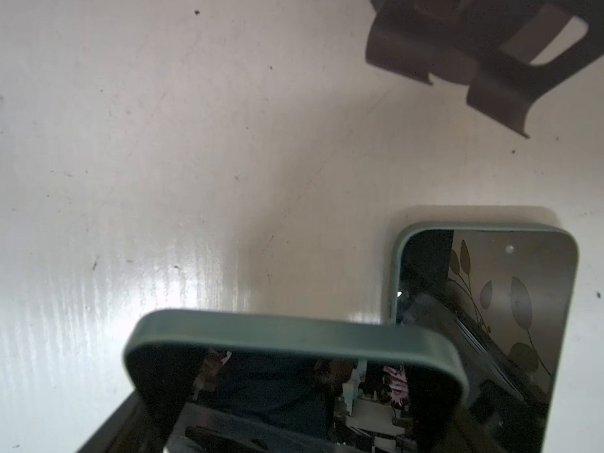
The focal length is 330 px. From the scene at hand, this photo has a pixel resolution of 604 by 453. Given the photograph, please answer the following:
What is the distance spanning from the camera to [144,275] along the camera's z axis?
5.18 inches

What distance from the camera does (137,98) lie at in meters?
0.12

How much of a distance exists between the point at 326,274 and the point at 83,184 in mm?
100

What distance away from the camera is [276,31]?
0.11 m

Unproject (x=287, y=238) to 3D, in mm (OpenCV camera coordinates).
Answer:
(-6, 4, 133)

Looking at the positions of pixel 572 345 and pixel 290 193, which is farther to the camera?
pixel 572 345

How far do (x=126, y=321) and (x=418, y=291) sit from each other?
0.391ft

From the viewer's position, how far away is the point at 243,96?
0.389ft

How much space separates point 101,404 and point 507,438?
17.6cm

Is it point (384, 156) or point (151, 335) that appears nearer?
point (151, 335)

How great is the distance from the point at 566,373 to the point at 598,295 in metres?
0.04

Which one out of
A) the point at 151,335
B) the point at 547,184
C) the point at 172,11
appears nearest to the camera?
the point at 151,335

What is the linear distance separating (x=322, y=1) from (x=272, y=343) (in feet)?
0.36

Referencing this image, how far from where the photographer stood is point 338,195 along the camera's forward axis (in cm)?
13.0

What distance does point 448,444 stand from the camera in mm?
71

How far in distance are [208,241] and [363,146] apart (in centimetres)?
7.0

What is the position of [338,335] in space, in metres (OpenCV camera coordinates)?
(0.007, 0.019, 0.064)

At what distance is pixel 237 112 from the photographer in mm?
120

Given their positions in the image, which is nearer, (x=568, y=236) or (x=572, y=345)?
(x=568, y=236)

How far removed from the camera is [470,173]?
0.434ft

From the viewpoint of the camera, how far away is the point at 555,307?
138mm

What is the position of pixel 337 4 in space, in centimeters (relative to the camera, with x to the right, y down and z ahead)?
(1.3, -7.5, 11.4)

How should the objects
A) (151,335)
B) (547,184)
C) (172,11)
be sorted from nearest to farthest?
(151,335)
(172,11)
(547,184)
